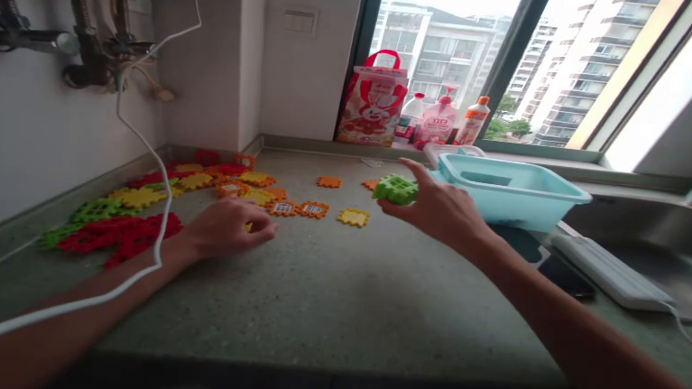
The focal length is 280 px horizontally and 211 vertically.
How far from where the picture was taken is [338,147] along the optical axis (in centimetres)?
81.1

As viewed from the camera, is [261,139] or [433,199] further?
[261,139]

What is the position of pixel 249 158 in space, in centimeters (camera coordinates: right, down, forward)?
(-22.8, -11.0, 63.9)

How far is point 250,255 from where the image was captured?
1.397 feet

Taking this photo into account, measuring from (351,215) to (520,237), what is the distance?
0.378 meters

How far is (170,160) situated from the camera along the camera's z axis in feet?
2.070

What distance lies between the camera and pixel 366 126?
753 mm

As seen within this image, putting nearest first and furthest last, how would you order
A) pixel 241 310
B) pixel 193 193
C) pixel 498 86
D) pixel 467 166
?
pixel 241 310 < pixel 193 193 < pixel 467 166 < pixel 498 86

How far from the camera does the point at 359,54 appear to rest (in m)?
0.700

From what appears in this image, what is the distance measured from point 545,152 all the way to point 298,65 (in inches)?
39.26

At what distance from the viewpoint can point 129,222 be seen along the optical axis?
1.395 feet

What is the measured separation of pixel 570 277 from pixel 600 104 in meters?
0.960

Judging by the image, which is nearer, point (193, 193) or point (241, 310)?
point (241, 310)

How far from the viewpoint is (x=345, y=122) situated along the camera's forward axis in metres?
0.754

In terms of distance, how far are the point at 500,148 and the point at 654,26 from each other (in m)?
0.642

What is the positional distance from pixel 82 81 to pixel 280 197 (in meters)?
0.396

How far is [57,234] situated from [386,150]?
71.5 cm

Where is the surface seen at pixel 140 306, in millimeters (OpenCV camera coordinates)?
(-224, 154, 341)

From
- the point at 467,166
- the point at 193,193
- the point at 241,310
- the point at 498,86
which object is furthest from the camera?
the point at 498,86

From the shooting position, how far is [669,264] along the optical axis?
890 mm

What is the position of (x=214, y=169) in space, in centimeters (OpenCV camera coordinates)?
(-29.5, -7.4, 61.2)

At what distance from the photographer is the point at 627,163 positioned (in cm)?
90.7
